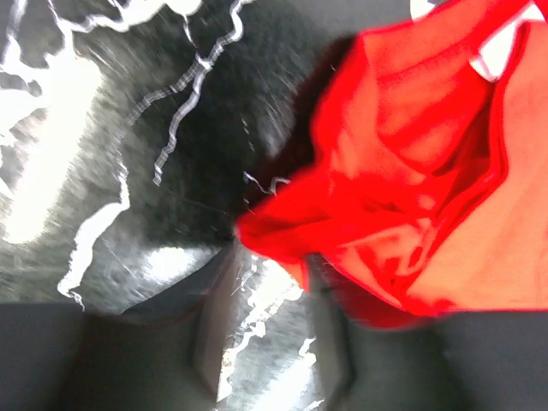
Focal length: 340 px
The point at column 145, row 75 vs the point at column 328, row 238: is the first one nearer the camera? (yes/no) Yes
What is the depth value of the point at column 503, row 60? 13.9 cm, roughly.
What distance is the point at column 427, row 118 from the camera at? Approximately 14.2 cm.
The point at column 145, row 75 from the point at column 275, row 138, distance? Close to 5.3 cm.
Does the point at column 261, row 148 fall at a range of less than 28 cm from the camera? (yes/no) Yes
